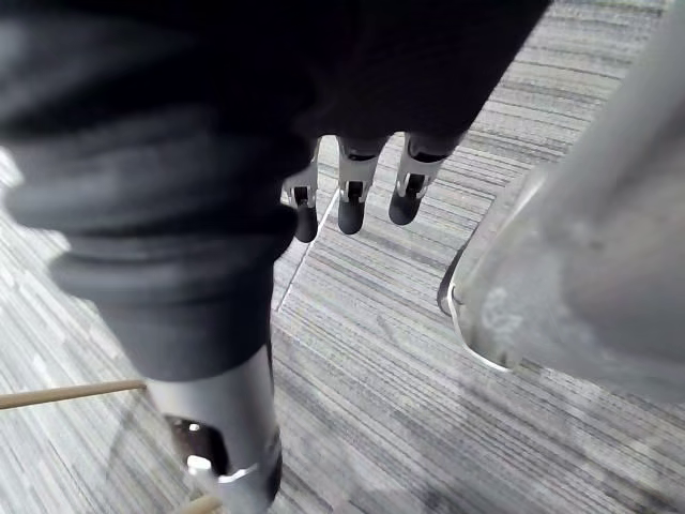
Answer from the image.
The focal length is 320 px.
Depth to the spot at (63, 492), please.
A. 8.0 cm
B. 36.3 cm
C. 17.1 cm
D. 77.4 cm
D
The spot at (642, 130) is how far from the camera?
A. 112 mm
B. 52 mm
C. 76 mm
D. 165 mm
A
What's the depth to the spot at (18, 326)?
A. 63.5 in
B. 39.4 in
B
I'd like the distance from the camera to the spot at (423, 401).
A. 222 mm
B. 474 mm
B
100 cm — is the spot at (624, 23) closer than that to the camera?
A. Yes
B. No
A
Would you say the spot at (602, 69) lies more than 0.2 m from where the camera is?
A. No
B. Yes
B
